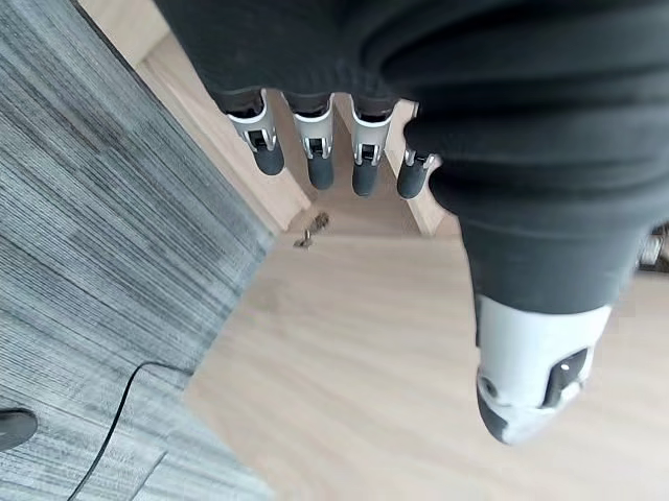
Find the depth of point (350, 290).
About 55.3 centimeters.
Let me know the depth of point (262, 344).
Roughly 60.4 centimeters.
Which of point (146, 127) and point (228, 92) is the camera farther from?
Point (146, 127) sits farther back.
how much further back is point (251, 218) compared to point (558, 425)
Looks like 46.9 centimeters.
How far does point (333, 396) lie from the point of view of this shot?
It's roughly 46.5 centimeters from the lens.
